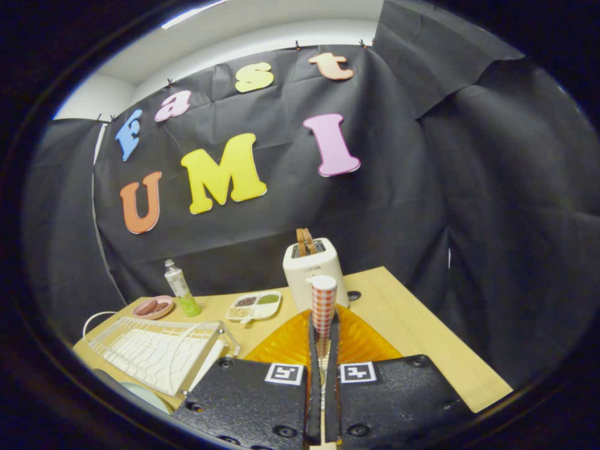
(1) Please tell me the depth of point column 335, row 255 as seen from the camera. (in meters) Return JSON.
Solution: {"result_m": 0.411}
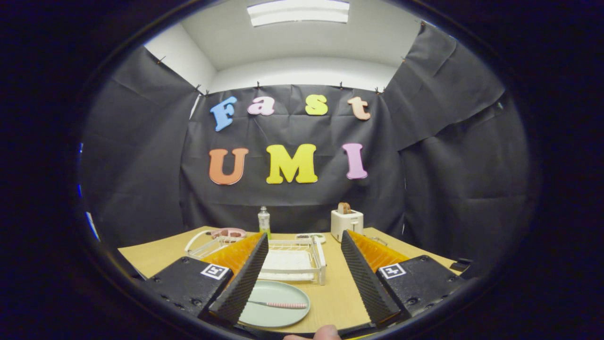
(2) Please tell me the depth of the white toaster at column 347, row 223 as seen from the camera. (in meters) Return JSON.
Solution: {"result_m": 0.649}
